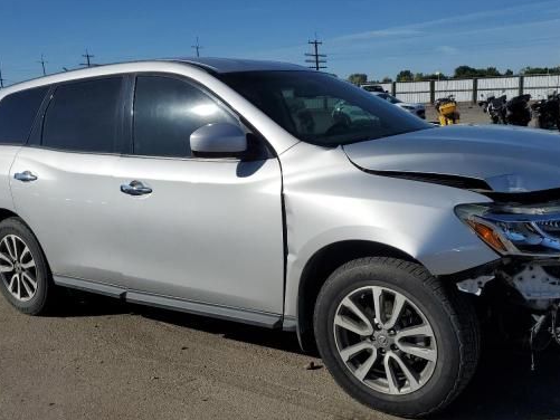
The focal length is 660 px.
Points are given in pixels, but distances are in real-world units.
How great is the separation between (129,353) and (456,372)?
227 cm

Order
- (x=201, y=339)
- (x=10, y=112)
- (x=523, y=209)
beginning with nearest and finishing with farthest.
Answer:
(x=523, y=209) → (x=201, y=339) → (x=10, y=112)

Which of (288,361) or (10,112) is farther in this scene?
(10,112)

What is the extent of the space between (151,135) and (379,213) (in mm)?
1752

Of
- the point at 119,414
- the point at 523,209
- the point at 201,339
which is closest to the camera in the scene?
the point at 523,209

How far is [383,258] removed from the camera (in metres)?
3.20

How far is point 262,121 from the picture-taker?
3751 millimetres

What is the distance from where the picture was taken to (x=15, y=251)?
5.18 metres

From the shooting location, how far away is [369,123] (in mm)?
4249

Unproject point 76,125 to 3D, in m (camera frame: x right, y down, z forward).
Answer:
(-1.44, -0.60, 4.75)

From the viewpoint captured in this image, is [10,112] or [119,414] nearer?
[119,414]

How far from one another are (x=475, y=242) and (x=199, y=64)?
86.1 inches

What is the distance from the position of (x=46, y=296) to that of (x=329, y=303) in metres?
2.64

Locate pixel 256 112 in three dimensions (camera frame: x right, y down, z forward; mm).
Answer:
(-133, -558, 3796)

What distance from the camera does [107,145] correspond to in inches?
176

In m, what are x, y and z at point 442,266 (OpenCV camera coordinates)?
(0.74, 0.26, 2.98)

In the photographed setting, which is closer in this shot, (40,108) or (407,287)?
(407,287)

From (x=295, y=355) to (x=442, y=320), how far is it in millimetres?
1376

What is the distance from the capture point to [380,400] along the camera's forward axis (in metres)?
3.30

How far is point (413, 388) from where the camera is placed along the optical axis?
10.5ft

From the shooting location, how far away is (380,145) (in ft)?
11.7

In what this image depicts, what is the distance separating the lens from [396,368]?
129 inches

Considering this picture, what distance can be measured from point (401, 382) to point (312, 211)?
38.3 inches
